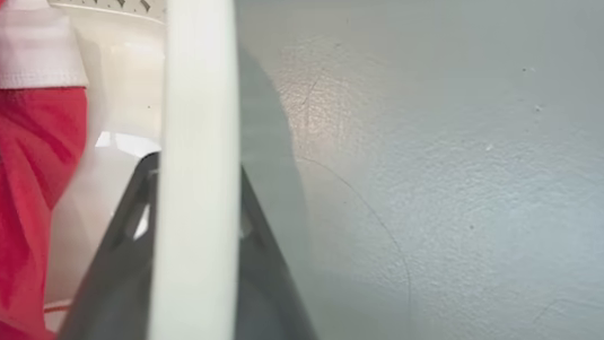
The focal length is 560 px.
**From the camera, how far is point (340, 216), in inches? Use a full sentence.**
In camera coordinates, point (340, 216) has a depth of 9.2 inches.

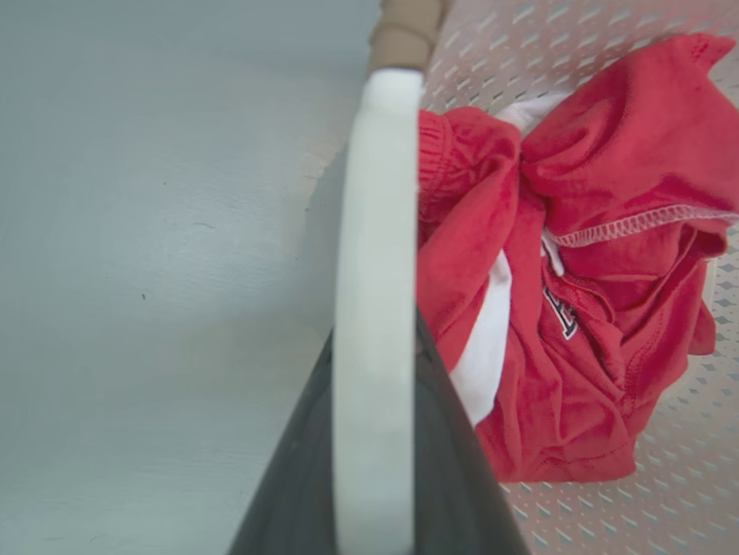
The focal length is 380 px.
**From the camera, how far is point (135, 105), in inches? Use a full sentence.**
In camera coordinates, point (135, 105) has a depth of 7.3 inches.

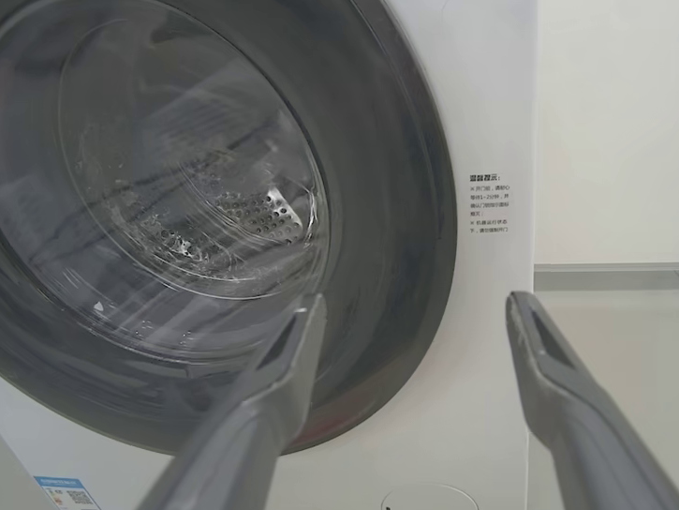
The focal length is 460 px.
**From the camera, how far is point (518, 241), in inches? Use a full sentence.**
In camera coordinates, point (518, 241) has a depth of 14.2 inches.

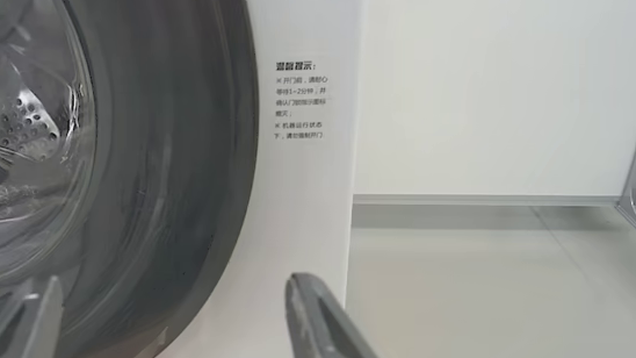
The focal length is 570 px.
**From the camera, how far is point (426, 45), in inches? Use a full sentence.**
In camera coordinates, point (426, 45) has a depth of 39.1 inches.

